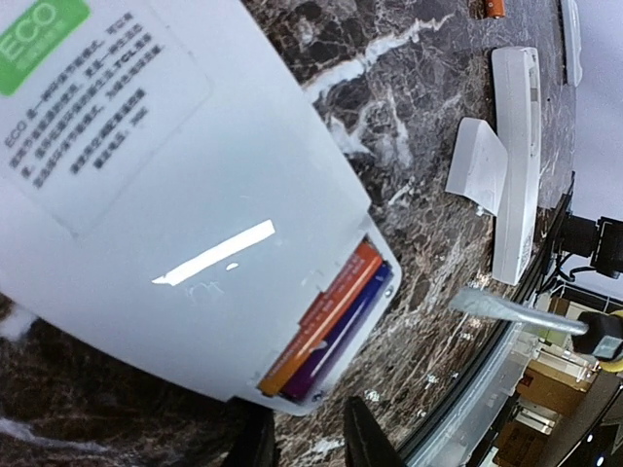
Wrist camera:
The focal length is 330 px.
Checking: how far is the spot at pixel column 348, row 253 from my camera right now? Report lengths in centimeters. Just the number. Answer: 7.4
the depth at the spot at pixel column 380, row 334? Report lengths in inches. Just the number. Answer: 4.9
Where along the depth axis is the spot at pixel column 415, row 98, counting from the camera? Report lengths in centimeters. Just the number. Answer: 10.2
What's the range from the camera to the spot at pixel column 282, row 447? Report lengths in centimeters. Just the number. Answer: 10.5
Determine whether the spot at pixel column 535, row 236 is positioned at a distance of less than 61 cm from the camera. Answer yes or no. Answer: Yes.
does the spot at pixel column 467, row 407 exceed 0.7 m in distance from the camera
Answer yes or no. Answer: No.
